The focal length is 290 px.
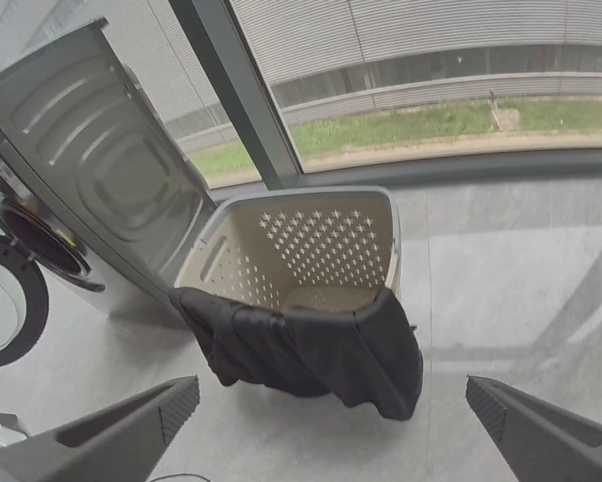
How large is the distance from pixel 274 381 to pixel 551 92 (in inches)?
40.94

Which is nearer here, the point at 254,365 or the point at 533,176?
the point at 254,365

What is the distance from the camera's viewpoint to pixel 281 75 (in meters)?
0.817

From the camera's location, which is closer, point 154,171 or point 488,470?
point 488,470

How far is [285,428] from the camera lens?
0.604 m

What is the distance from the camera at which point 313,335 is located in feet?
1.151

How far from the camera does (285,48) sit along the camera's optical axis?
747 mm

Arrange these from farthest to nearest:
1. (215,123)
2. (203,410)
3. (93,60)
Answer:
(215,123) → (203,410) → (93,60)

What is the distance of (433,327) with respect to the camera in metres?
0.625

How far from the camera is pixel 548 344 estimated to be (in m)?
0.476

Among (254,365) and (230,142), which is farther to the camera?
(230,142)

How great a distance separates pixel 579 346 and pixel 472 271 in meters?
0.321

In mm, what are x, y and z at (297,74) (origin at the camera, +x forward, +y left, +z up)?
(799, 18, 508)

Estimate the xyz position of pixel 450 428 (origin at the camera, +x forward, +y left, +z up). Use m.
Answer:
(0.472, -0.294, -0.384)

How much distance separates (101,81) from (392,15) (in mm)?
728

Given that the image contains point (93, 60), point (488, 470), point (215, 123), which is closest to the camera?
point (488, 470)

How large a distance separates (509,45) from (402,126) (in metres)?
0.404

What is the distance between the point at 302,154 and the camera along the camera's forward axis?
40.53 inches

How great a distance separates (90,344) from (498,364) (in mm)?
1479

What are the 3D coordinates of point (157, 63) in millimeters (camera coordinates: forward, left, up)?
(850, 510, 613)

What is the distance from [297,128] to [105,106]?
23.88 inches

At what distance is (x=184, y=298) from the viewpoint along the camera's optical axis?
0.469 meters

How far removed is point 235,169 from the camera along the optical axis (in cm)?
114.5
